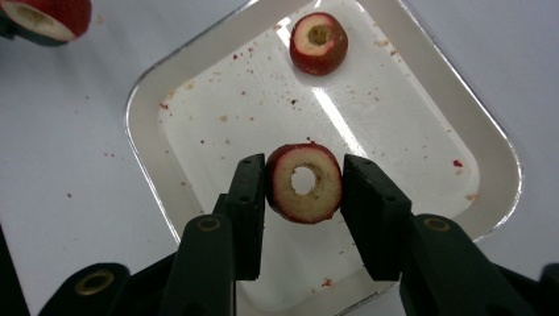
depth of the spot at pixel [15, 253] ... 17.3 cm
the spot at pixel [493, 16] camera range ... 14.4 cm
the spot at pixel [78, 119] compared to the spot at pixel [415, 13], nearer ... the spot at pixel [415, 13]
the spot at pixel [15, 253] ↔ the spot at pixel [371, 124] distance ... 22.1 cm
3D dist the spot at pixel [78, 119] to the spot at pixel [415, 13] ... 20.6 cm
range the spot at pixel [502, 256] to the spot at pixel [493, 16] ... 11.8 cm
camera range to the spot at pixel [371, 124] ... 14.4 cm
